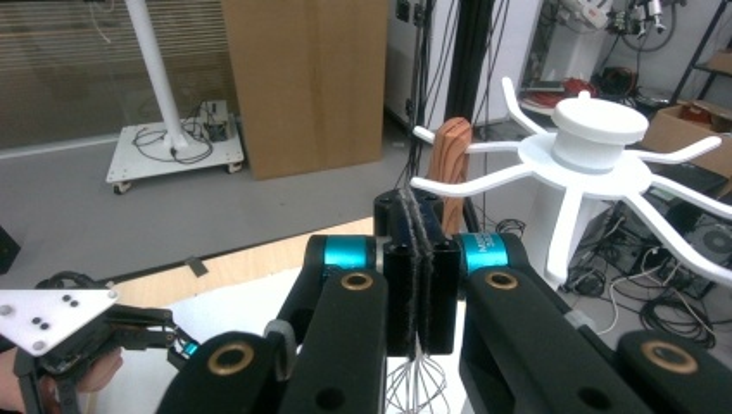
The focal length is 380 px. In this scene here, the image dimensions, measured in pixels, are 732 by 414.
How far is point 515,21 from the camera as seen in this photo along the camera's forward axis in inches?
84.48

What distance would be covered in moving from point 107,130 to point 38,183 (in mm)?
507

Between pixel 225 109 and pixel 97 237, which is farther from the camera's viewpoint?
pixel 225 109

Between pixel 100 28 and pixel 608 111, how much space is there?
2.587 meters

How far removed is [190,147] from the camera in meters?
2.092

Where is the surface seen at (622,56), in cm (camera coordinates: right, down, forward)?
(192.9, -113.3, 280.7)

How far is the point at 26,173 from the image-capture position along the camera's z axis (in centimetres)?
203.4

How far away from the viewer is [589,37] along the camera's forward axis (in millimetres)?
2543

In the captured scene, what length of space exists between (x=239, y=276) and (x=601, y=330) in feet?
4.179

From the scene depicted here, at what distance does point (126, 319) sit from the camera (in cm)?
33.5

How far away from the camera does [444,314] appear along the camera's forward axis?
3.31 inches

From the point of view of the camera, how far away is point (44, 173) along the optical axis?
6.680 ft

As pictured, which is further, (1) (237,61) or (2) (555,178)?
(1) (237,61)

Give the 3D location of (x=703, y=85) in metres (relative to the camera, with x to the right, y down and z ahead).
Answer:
(2.273, -0.815, 2.517)

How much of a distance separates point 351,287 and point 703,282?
1814 mm

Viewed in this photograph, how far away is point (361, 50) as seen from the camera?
1.794 m

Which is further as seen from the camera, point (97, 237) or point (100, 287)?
point (97, 237)

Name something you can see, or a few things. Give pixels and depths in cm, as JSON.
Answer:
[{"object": "blue collar", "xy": [482, 250], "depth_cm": 8.5}]
